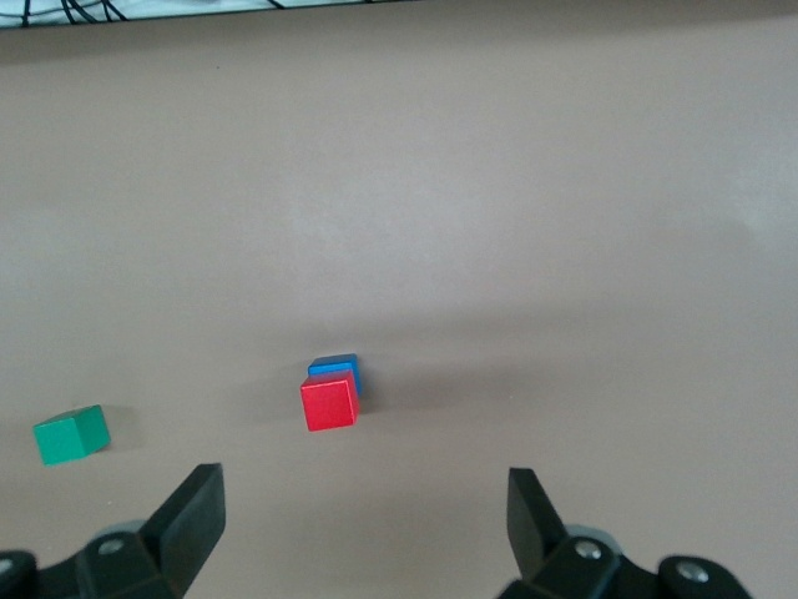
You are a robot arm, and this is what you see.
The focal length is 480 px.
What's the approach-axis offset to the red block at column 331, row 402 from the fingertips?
318 mm
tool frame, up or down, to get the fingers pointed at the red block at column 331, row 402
Down
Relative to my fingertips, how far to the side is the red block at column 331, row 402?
Left: 58 mm
